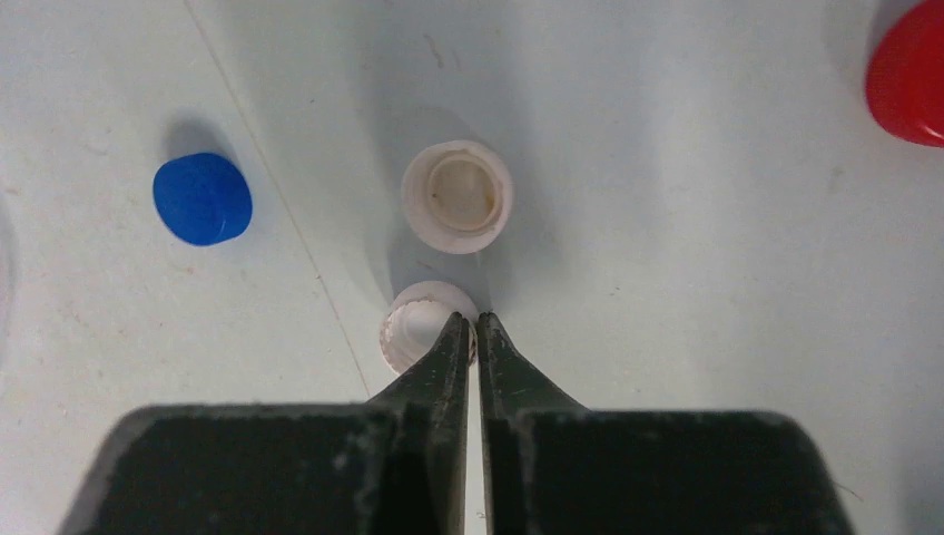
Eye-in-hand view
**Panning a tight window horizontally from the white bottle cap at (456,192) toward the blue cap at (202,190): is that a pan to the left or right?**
left

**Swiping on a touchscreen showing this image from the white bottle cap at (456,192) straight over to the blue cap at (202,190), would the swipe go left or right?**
left

